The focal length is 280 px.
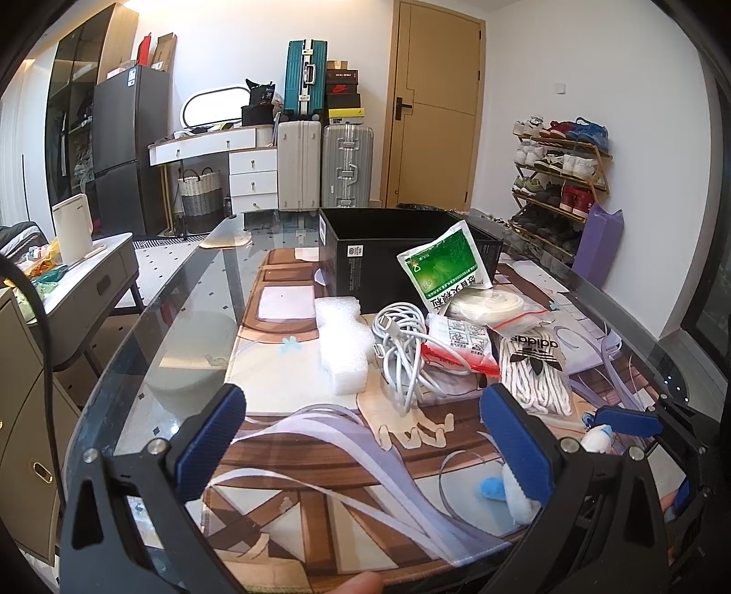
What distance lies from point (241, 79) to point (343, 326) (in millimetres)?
2412

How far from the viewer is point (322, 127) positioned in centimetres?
166.1

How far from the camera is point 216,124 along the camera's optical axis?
4.931ft

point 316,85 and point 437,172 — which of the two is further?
point 437,172

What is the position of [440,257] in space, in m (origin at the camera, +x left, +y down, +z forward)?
(-0.067, -0.041, 0.238)

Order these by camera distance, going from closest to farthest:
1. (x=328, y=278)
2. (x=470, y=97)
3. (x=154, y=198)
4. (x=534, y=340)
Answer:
(x=534, y=340), (x=328, y=278), (x=154, y=198), (x=470, y=97)

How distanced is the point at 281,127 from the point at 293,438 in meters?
1.932

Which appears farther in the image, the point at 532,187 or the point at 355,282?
the point at 532,187

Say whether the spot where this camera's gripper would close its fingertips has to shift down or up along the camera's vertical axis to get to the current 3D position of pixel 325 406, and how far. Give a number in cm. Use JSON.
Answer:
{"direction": "down", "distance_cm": 3.2}

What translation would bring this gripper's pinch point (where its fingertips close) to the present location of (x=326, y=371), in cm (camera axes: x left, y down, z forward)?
(2.6, 1.4, 6.4)

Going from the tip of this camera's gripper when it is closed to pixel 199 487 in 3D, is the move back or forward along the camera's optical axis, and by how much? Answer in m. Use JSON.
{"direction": "back", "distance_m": 0.068}

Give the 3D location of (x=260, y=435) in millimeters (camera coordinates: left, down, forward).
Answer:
(63, 79, 148)

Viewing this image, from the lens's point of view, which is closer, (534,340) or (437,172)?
(534,340)

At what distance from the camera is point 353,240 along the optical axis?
0.225m

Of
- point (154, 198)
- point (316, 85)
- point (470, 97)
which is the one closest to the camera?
point (316, 85)

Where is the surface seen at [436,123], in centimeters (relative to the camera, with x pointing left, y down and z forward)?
(-65.7, -163.5, 210.2)

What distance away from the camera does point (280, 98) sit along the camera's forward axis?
5.092ft

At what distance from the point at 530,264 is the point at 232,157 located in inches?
75.29

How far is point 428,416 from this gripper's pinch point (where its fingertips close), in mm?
70

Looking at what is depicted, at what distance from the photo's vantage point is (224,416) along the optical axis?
87mm

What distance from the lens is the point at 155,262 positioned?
1.374 meters

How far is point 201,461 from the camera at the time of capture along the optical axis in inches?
2.67

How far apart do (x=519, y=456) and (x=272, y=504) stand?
0.387ft

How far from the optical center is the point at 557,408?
0.153 m

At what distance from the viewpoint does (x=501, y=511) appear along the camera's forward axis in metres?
0.109

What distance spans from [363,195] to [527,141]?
4.089ft

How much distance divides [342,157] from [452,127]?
1244 millimetres
